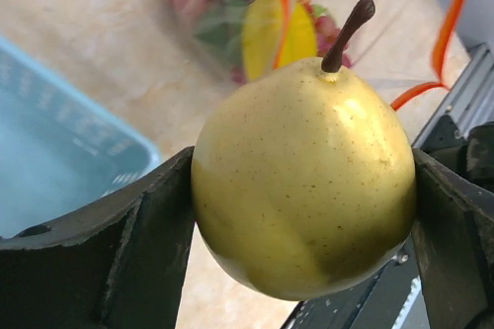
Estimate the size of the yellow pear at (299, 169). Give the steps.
Actual size ≈ 6.7 cm
Endpoints: (274, 71), (331, 292)
Size in the image = √((331 − 274)² + (292 − 71)²) = 228 px
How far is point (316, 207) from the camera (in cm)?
10.2
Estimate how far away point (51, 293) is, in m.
0.06
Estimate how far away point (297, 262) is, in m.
0.10
